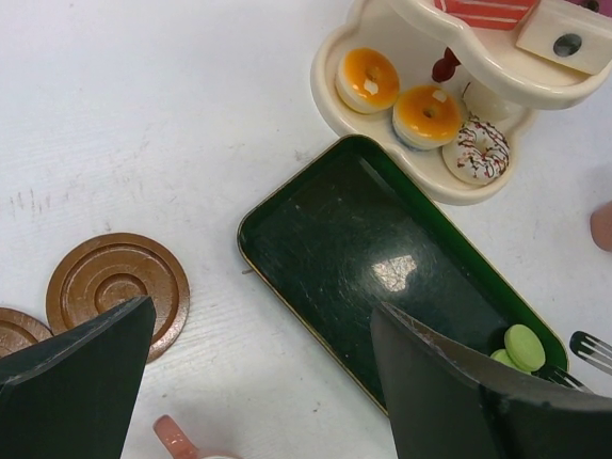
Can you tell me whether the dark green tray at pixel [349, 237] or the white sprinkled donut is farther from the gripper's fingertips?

The white sprinkled donut.

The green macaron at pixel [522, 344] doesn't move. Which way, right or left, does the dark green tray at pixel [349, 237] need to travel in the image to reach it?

Right.

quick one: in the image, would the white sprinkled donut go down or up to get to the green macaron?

Down.

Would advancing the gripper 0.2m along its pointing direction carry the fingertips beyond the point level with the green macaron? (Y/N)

Y.

